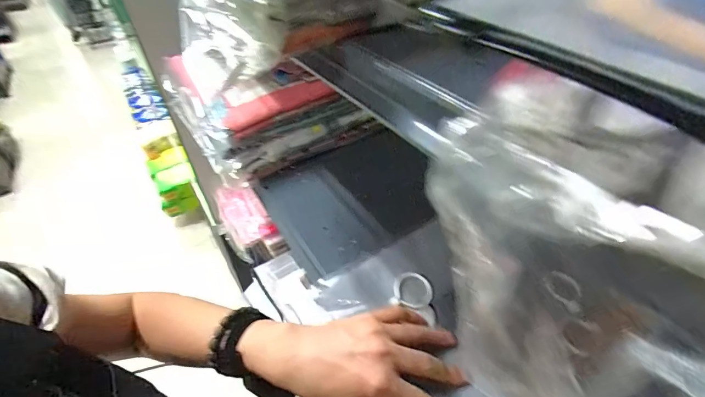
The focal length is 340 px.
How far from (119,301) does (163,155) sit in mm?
2041

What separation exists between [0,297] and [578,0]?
1.347ft

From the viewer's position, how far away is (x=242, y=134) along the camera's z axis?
0.591m

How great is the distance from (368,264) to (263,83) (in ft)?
1.323

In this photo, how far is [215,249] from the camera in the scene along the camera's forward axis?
2204mm

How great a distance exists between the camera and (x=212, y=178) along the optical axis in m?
0.953

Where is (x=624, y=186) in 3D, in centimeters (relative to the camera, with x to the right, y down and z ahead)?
(6.0, -0.3, 7.5)

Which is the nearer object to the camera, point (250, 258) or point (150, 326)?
point (150, 326)

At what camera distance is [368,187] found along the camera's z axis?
0.746 meters

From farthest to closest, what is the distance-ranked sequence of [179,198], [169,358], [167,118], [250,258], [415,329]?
[167,118] > [179,198] > [250,258] > [169,358] > [415,329]

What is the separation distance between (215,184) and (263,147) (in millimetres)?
421

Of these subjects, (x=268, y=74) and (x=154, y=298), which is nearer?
(x=154, y=298)

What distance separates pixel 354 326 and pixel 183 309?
22.9 cm

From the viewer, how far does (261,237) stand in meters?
0.895

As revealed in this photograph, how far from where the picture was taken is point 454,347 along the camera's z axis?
363 mm

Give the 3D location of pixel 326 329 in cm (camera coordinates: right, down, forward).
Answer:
(-2.6, 13.0, 33.7)

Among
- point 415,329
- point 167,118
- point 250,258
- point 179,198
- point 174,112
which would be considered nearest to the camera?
point 415,329

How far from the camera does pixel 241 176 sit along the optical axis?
61.8 centimetres

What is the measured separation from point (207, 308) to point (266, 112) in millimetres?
340

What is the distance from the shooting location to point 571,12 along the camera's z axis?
9.7cm

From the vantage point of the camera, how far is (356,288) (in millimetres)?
412

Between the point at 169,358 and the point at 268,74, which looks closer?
the point at 169,358

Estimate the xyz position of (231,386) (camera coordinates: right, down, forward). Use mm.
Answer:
(-471, 733, 1326)
